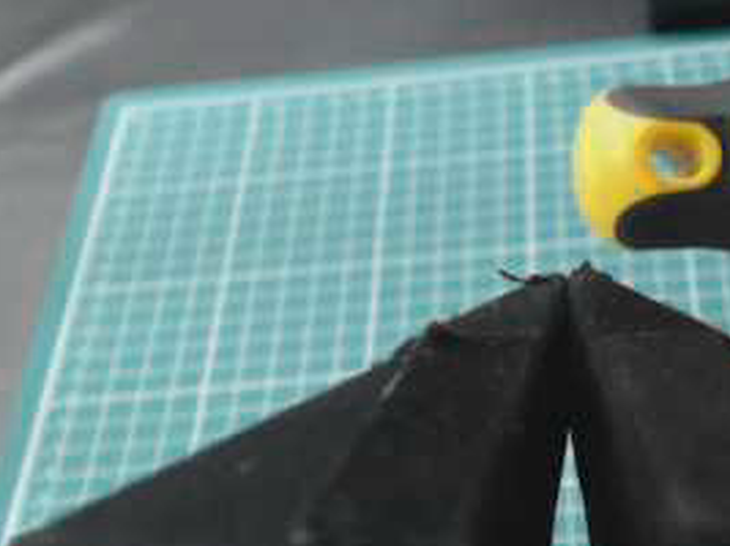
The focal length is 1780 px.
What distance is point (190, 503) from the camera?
9.7cm

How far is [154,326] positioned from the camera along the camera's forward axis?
1.746 ft

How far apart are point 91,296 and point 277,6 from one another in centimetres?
15.3

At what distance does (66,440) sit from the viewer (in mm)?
504

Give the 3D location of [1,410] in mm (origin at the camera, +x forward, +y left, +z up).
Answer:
(520, 103, -39)

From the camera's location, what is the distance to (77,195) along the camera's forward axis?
0.58 metres

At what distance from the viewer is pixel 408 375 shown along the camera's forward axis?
0.12 meters

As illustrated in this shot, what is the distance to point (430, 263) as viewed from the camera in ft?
1.73

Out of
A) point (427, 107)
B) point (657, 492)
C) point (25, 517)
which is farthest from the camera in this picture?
point (427, 107)

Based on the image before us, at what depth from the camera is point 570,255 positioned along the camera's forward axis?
1.709 feet

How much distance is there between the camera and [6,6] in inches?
26.74

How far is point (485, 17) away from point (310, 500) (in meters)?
0.53

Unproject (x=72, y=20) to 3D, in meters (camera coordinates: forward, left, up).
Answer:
(0.663, 0.106, 0.093)

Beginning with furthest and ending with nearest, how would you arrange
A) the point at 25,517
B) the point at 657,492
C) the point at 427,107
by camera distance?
the point at 427,107 > the point at 25,517 > the point at 657,492

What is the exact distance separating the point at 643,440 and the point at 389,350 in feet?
1.31

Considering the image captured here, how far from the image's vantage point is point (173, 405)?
50.6cm

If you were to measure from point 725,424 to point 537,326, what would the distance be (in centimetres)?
3.3

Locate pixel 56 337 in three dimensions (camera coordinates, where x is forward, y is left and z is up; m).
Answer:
(0.536, 0.091, -0.019)

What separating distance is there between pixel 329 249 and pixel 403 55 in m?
0.10

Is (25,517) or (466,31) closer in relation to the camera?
(25,517)

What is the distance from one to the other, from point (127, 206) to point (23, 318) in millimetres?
53
